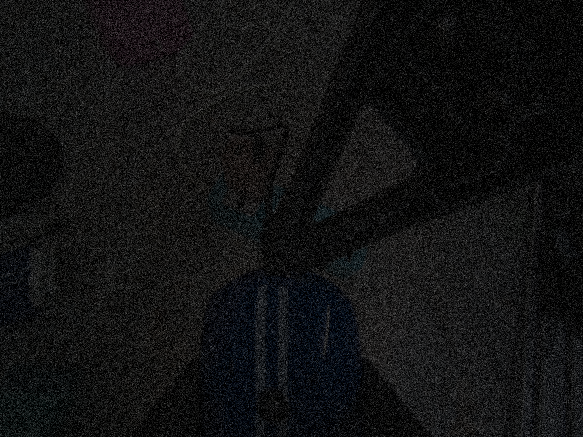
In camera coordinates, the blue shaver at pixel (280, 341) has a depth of 2.8 inches.
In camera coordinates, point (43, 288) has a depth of 7.0 inches.
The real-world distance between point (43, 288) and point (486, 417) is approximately 15.1 inches.
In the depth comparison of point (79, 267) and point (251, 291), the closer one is point (251, 291).
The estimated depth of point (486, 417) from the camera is 8.6 inches.
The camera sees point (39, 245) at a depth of 7.4 inches.
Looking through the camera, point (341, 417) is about 2.8 inches away.
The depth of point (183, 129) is 10.9 inches.
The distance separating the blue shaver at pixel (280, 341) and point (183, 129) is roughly 10.6 inches.
